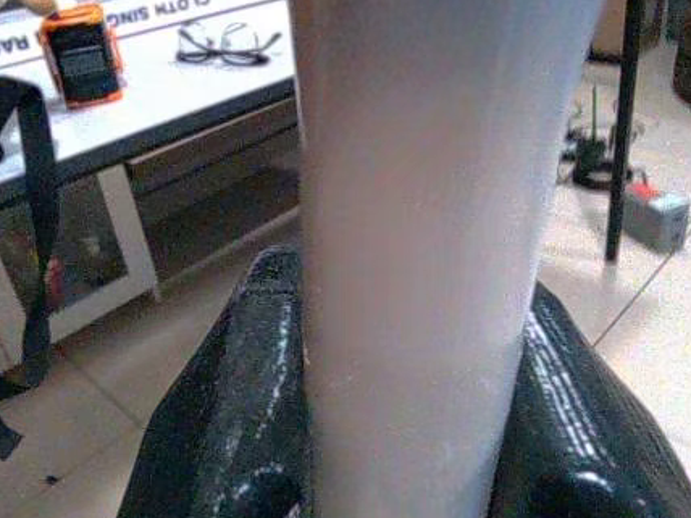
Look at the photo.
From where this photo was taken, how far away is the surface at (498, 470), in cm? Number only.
6.5
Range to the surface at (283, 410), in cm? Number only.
6.2
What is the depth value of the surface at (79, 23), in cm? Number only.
57.6
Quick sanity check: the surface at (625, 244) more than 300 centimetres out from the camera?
No.
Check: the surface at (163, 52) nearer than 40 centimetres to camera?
No.
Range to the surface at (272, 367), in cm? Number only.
6.4
